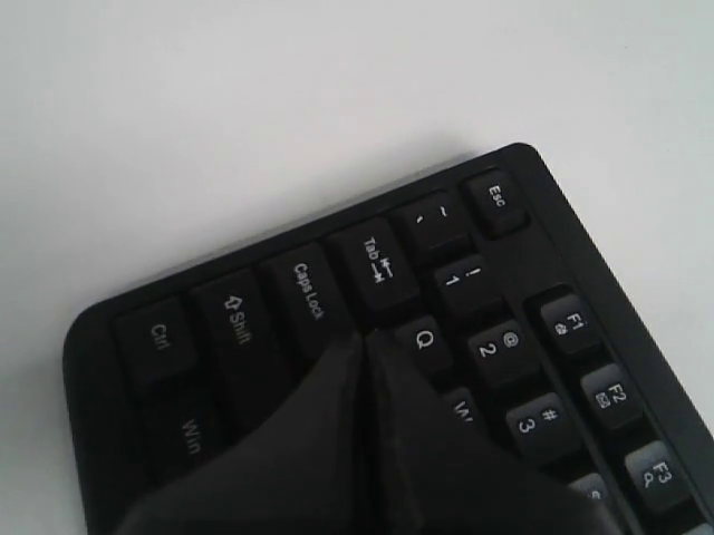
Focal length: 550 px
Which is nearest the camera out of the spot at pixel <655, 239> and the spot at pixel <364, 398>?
the spot at pixel <364, 398>
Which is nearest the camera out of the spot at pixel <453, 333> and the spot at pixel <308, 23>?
the spot at pixel <453, 333>
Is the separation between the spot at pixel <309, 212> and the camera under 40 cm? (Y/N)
Y
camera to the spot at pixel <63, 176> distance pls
approx. 16.8 cm
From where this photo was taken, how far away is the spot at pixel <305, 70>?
approx. 18.6 cm
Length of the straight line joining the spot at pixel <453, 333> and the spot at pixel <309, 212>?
approx. 5.9 cm
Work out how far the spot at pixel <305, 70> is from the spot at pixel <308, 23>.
approx. 1.9 cm
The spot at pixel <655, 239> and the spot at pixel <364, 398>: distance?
approx. 12.1 cm
